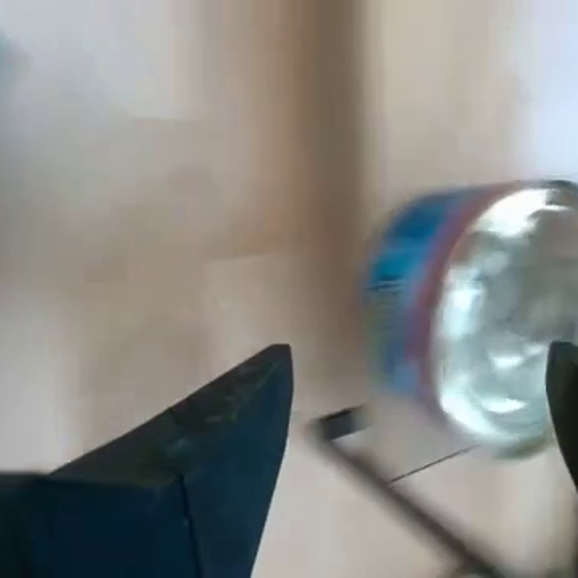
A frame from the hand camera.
From the wrist camera view, how far is the silver-lidded tin seen at x=468, y=286 from the fingertips, in inches? Digits only.
Answer:
2.4
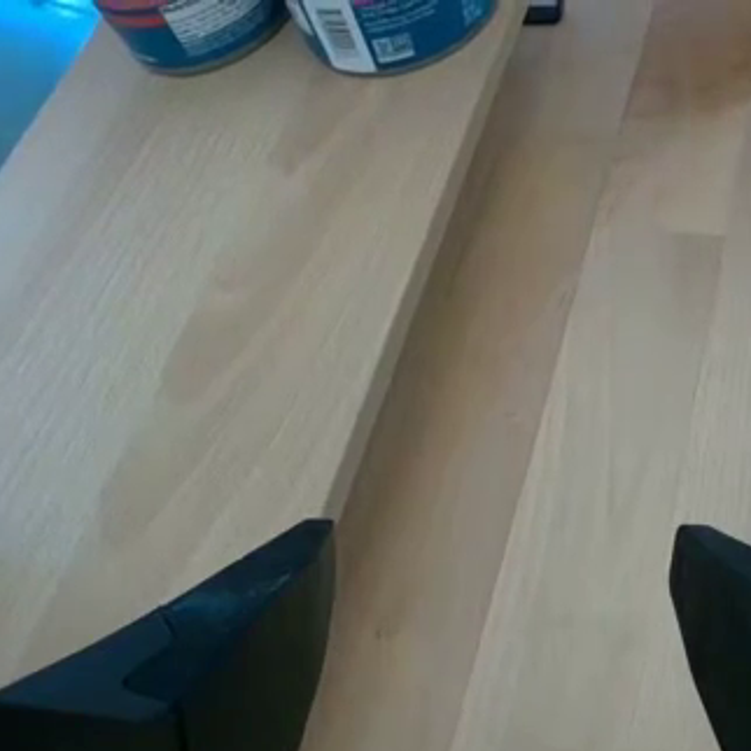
From the wrist camera view, how far is the Wild Planet tin seen at x=374, y=36 from the fingertips, in inches? Digits only.
Answer:
8.3
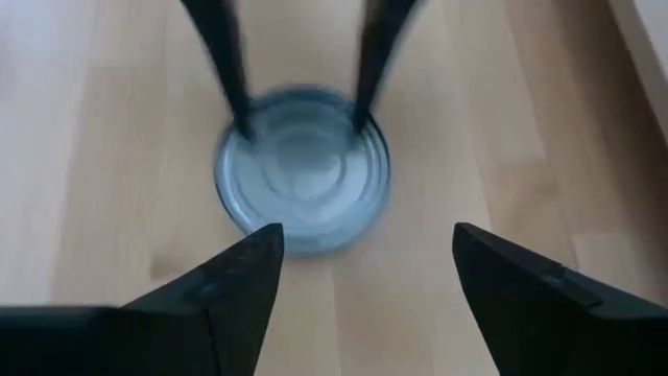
From the wrist camera view, how far is the short round tin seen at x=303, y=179 from the fingertips, in inches? Digits only.
Answer:
3.4
